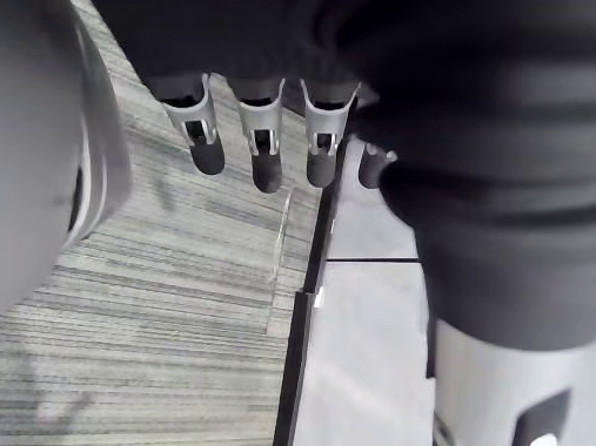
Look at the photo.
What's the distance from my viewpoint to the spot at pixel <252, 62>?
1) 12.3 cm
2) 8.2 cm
2
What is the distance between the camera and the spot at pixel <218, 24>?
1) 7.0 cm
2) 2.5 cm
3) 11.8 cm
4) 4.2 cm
1
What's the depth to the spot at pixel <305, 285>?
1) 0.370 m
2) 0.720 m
2
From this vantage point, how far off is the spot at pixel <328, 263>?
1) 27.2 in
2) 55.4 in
1
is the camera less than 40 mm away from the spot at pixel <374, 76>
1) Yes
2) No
2
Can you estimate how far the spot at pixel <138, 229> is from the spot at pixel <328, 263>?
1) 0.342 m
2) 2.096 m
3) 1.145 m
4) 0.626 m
1
